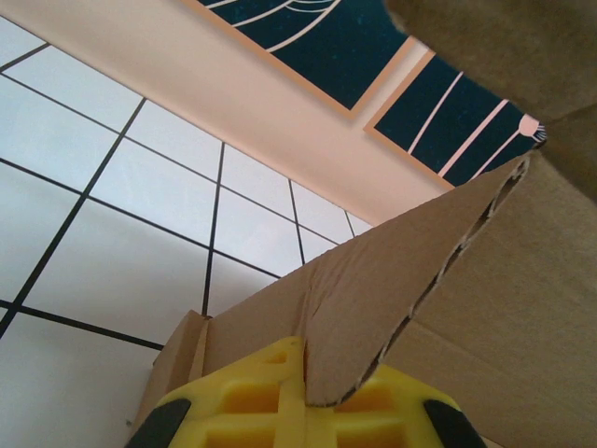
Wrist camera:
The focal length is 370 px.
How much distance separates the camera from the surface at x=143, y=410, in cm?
Roughly 17.7cm

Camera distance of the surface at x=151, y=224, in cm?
Roughly 28.0cm

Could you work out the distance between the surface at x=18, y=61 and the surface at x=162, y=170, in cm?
Roughly 15.4cm

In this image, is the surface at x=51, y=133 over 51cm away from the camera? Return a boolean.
False

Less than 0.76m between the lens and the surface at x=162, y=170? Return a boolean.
True

